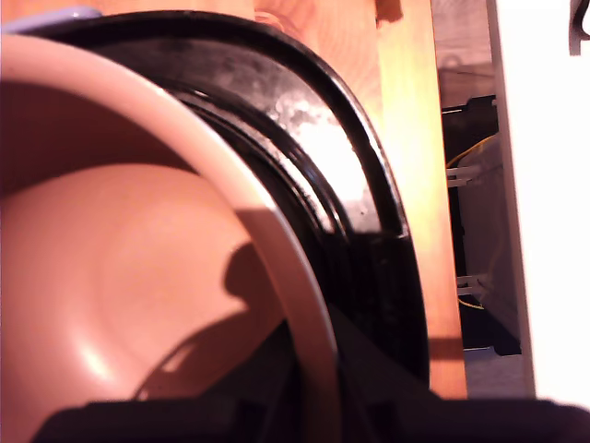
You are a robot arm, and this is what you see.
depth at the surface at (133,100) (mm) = 89
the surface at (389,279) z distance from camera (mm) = 143
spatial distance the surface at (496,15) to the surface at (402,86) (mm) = 78
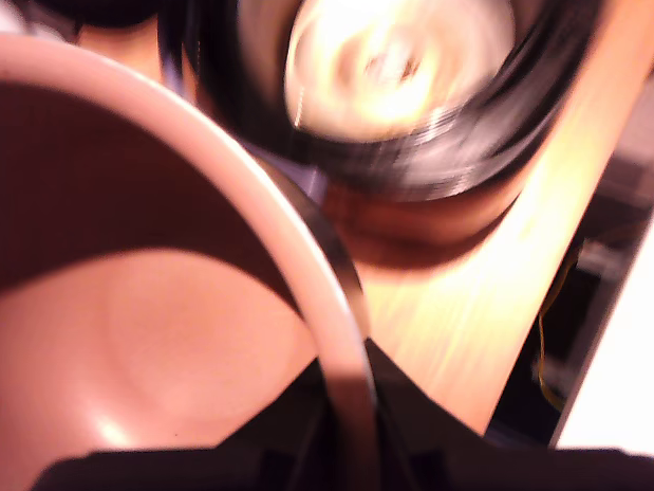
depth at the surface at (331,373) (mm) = 96
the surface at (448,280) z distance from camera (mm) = 407
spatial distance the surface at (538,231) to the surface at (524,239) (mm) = 13
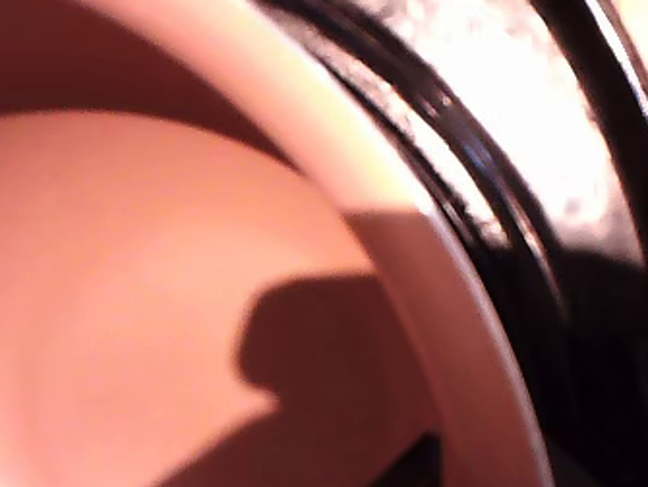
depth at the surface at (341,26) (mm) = 134
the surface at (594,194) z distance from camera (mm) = 129
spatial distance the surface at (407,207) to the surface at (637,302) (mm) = 53
